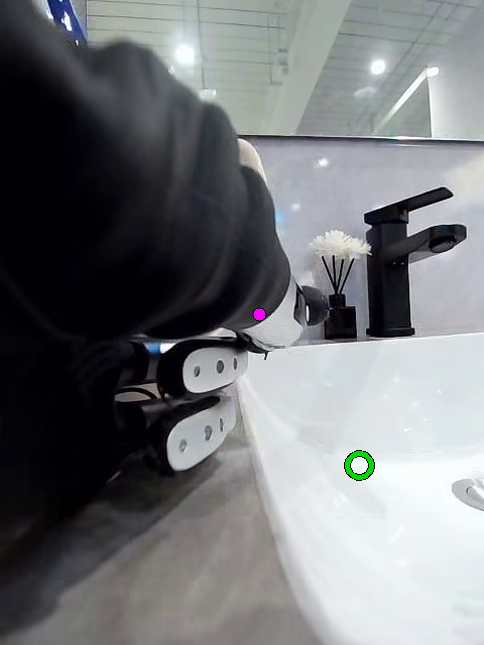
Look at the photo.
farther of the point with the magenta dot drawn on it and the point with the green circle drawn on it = point with the green circle drawn on it
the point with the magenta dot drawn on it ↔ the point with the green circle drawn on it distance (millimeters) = 219
